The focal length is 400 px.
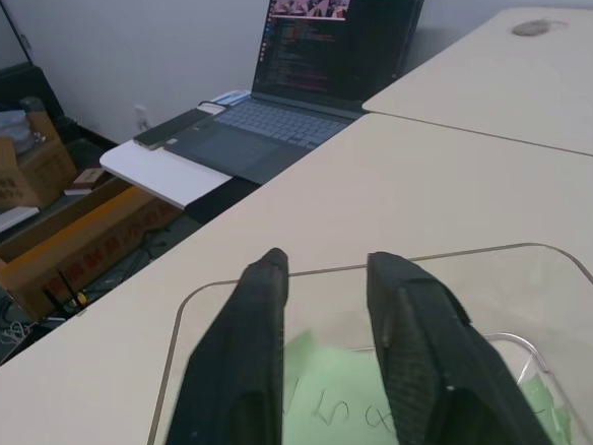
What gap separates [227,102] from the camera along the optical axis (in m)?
0.90

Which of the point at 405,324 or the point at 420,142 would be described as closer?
the point at 405,324

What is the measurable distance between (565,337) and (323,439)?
0.483ft

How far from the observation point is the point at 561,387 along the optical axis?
20.0cm

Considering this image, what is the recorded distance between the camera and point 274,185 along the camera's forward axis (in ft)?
1.26

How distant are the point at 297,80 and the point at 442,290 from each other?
0.85 meters

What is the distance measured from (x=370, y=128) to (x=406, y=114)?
4.8cm

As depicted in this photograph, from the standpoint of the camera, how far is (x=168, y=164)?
722mm

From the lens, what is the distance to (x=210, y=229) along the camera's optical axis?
1.120 feet

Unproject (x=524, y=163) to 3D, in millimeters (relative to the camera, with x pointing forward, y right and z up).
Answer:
(360, 206, 54)

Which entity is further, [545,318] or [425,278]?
[545,318]

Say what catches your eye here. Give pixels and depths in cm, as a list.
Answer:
- green note (330, 411): 20.3 cm

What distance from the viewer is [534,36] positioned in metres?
0.62

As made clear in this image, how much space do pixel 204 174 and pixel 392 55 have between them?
0.40 metres

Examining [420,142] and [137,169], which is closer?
[420,142]

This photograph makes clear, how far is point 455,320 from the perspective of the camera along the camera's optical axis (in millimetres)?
67

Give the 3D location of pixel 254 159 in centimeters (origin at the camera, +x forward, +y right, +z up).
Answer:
(66.9, -7.0, 10.5)

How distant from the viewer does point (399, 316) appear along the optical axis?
2.86 inches
